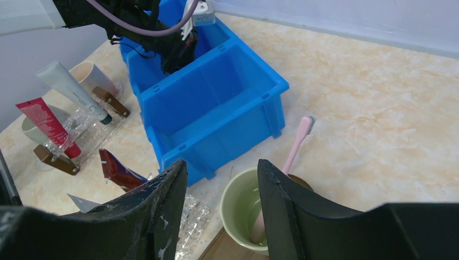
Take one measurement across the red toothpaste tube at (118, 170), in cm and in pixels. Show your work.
Physical size: about 2.2 cm
Opposite edges: (112, 180), (123, 165)
Apparent size = sqrt((123 - 112)^2 + (180 - 165)^2) = 19 px
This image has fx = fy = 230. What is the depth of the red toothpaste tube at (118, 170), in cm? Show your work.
Depth = focal length * physical size / apparent size = 230 * 2.2 / 19 = 26.6 cm
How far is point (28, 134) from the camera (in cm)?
51.7
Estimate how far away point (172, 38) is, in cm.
43.4
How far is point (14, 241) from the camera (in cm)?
3.2
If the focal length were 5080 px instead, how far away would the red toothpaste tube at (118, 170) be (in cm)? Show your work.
Depth = focal length * physical size / apparent size = 5080 * 2.2 / 19 = 588.2 cm
